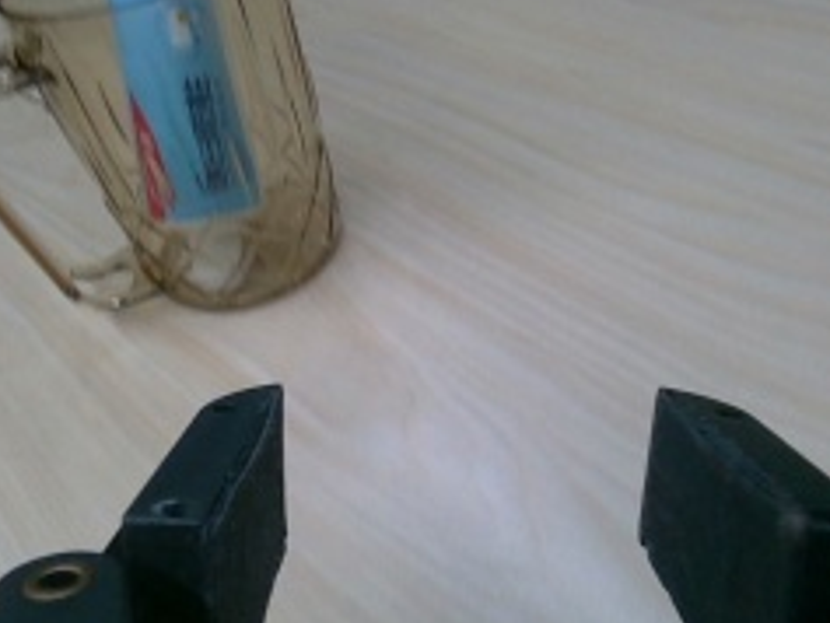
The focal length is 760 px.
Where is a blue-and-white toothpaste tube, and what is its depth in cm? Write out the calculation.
Location: (197, 166)
Edges: (131, 99), (227, 80)
Size in pixels = √((227 − 131)² + (99 − 80)²) = 98 px
Actual size ≈ 2.5 cm
Distance from the camera = focal length × actual size / size in pixels = 760 × 2.5 / 98 = 19.4 cm
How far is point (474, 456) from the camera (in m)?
0.202
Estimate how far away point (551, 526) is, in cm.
18.6
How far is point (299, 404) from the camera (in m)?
0.224
